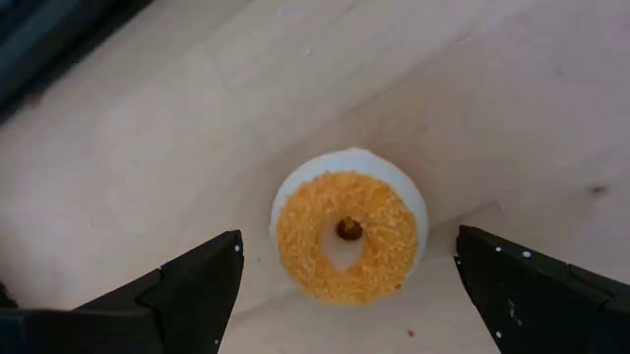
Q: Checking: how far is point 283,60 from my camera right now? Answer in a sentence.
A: From where the picture was taken, point 283,60 is about 9.7 centimeters away.
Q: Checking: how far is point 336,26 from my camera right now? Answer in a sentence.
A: From where the picture was taken, point 336,26 is about 9.2 centimeters away.
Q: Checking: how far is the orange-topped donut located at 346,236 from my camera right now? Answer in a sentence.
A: From where the picture was taken, the orange-topped donut located at 346,236 is about 9.2 centimeters away.
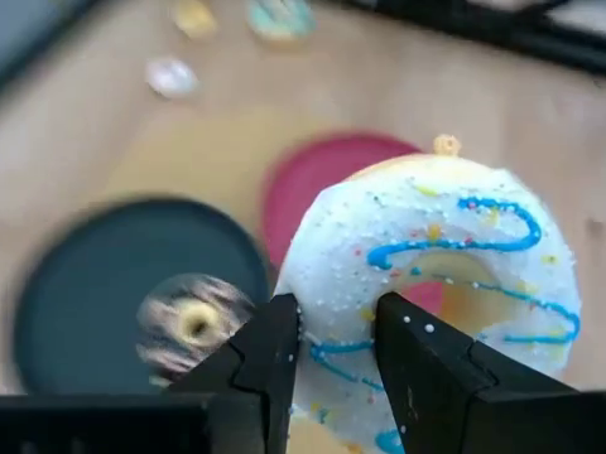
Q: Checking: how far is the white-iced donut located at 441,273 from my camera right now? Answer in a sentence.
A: From where the picture was taken, the white-iced donut located at 441,273 is about 10.3 centimeters away.
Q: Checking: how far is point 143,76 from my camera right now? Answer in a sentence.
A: From where the picture was taken, point 143,76 is about 47.2 centimeters away.
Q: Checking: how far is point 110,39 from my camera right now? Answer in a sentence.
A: From where the picture was taken, point 110,39 is about 49.9 centimeters away.
